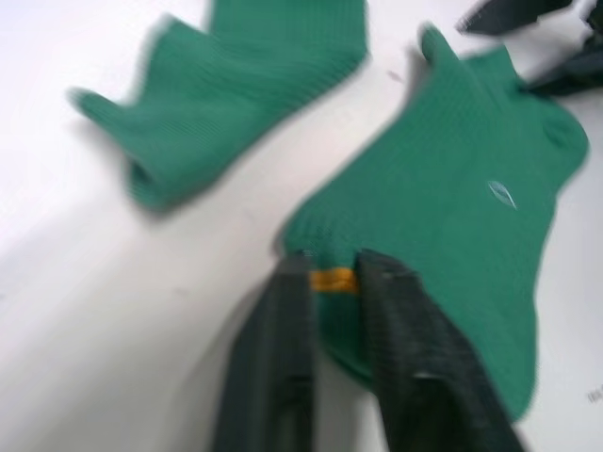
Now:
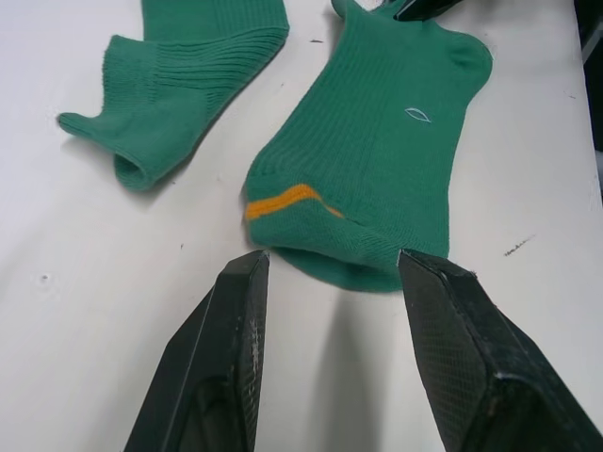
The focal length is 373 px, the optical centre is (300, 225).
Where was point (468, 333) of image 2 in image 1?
on the gripper
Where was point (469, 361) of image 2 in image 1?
on the gripper
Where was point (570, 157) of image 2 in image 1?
out of view
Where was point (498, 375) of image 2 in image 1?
on the gripper
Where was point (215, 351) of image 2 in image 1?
on the gripper
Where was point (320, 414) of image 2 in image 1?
out of view
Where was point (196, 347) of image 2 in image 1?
on the gripper
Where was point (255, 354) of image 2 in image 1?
on the gripper
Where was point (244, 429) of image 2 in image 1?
on the gripper
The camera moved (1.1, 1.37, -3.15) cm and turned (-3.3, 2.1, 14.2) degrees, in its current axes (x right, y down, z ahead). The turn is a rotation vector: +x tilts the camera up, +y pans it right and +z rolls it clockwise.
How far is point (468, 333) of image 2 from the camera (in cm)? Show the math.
Match in image 1: it moves with the camera, so can't triangulate
Estimated depth ≈ 6.2 cm
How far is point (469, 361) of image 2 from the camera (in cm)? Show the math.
Match in image 1: it moves with the camera, so can't triangulate
Estimated depth ≈ 6.2 cm
